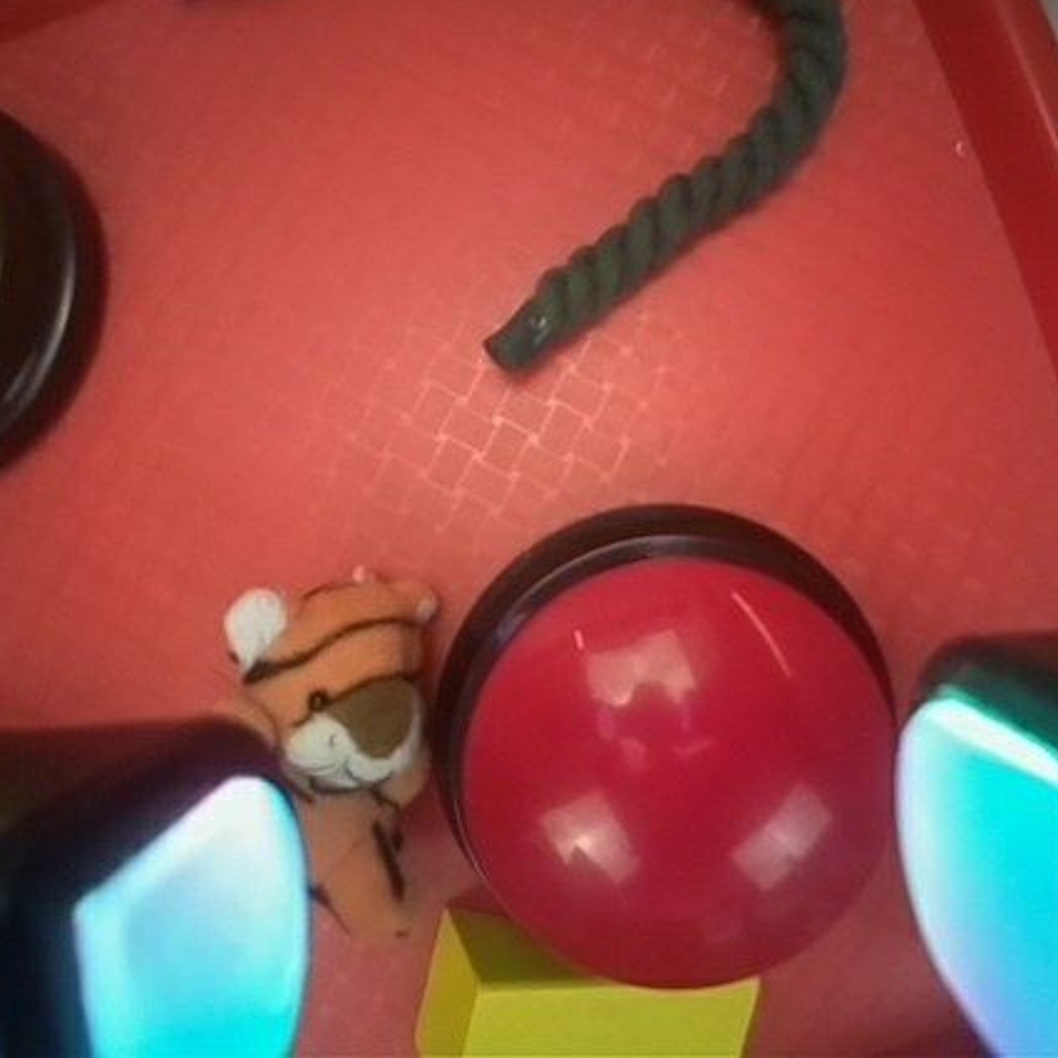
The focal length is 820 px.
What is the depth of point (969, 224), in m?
0.17
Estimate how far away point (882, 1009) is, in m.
0.16
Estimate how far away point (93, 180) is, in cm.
16.8
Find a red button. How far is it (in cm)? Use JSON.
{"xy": [671, 766], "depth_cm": 12.3}
